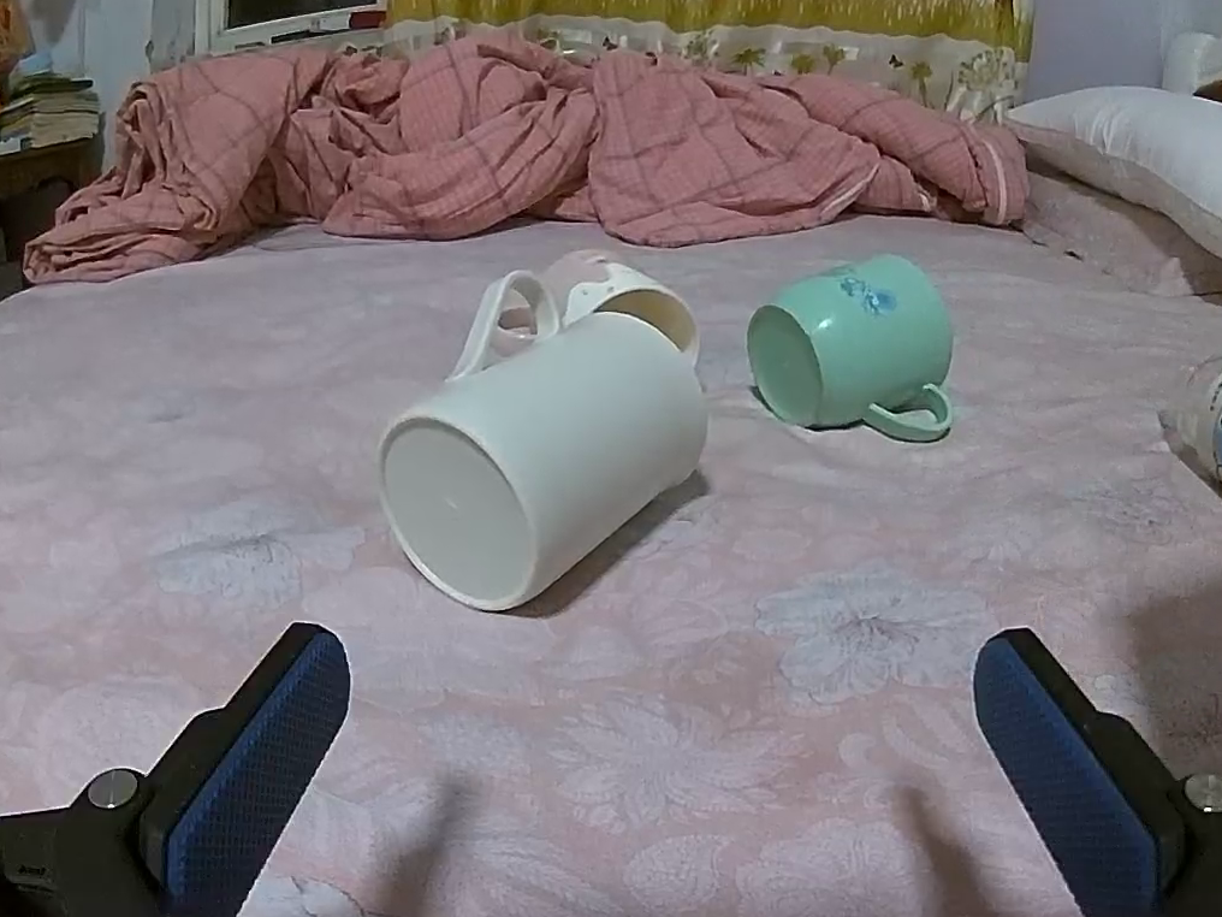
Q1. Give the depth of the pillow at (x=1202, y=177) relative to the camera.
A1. The pillow at (x=1202, y=177) sits about 69.9 cm away.

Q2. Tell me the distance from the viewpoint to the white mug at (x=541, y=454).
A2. 22.9 cm, roughly.

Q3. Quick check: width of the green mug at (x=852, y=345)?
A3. I'd put it at 12.0 cm.

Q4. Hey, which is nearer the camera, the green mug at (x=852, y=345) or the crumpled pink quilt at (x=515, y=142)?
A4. That's the green mug.

